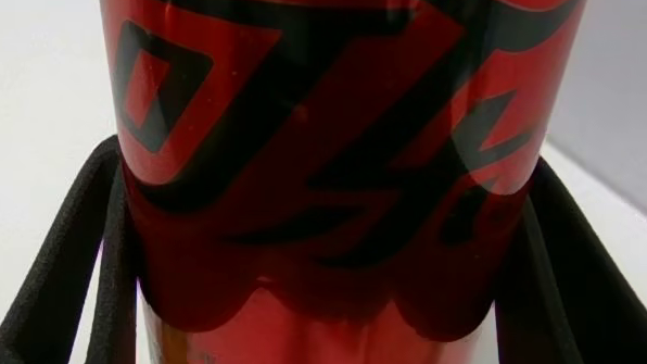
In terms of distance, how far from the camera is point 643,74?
33.4 centimetres

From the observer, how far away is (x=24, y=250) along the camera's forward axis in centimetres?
34.1

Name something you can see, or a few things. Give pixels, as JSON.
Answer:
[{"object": "can", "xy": [325, 111]}]

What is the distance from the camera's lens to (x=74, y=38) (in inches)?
17.35

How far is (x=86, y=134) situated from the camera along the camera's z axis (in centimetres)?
39.2
